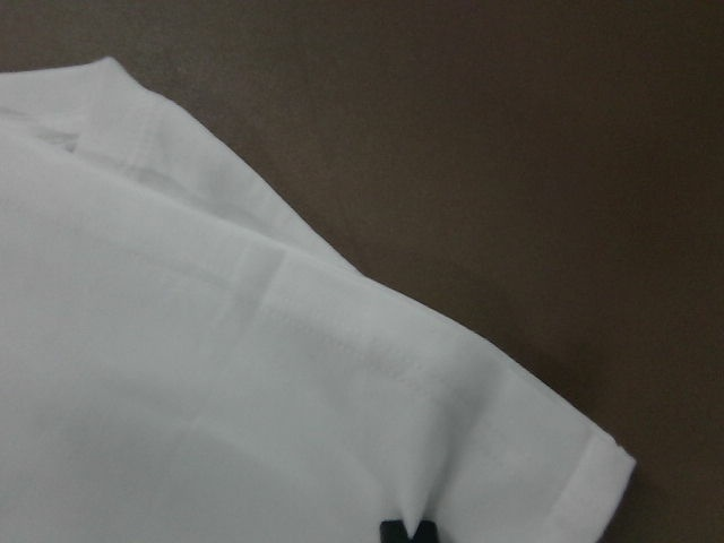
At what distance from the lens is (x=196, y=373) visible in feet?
0.592

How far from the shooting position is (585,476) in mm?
154

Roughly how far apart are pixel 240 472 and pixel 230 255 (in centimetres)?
7.3

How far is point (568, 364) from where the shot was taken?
16.4 centimetres

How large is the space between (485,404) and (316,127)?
4.30 inches

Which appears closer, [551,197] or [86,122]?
[551,197]

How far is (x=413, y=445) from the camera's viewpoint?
161mm

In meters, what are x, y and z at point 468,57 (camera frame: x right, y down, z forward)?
(0.036, -0.073, 0.180)

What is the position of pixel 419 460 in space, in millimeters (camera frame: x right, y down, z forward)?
(17, 58, 160)

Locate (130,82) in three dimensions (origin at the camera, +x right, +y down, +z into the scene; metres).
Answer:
(-0.086, -0.069, 0.193)

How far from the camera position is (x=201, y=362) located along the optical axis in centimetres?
18.1

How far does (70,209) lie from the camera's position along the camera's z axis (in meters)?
0.190

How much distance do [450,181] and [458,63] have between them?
42mm

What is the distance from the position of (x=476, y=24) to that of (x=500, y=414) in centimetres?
13.1

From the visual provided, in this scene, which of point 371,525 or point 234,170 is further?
point 234,170

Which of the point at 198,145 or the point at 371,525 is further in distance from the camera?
the point at 198,145

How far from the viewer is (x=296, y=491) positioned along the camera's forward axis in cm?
17.0

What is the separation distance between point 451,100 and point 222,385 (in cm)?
12.5

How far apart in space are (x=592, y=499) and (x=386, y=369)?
0.232ft

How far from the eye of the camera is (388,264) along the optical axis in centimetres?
17.5

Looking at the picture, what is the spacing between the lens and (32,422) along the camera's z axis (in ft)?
0.604
